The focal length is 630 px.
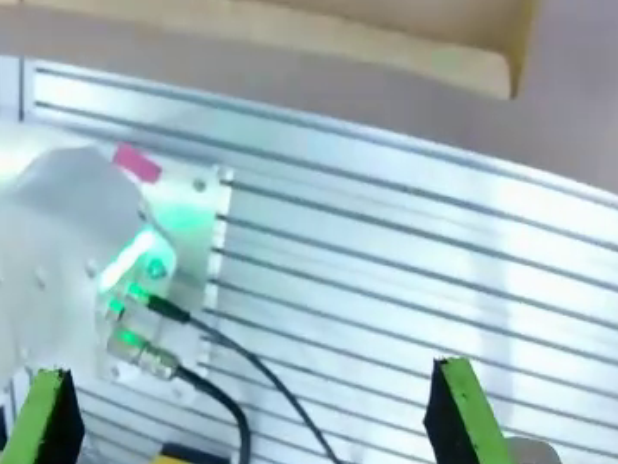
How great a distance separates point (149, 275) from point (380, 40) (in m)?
0.339

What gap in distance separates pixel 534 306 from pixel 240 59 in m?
0.295

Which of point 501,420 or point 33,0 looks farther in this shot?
point 501,420

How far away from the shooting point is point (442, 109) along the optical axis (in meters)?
0.279

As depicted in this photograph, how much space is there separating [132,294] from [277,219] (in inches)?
4.86

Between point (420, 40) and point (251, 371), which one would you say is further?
point (251, 371)

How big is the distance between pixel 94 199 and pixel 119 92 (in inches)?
3.42

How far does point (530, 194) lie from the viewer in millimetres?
424

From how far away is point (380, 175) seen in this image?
44.4 cm

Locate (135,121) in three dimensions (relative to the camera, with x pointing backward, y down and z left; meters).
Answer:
(-0.467, -0.085, 0.132)

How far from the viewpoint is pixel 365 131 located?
437 mm

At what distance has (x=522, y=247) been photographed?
0.440 m

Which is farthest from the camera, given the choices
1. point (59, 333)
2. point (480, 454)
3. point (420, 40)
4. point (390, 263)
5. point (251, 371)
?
point (251, 371)

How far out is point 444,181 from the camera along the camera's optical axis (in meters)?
0.435

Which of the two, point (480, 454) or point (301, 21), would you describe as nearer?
point (480, 454)

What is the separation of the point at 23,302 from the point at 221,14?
0.816ft

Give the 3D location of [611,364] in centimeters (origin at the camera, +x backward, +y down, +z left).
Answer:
(-45.7, 10.4, -24.4)

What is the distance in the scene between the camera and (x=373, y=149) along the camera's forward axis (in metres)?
0.439

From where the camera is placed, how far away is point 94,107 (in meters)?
0.471

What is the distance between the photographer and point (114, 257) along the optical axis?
439 mm

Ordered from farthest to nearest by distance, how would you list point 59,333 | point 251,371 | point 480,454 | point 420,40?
point 251,371, point 59,333, point 420,40, point 480,454

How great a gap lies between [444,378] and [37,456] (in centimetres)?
8.5

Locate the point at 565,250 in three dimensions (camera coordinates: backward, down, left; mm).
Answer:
(-434, 14, -187)
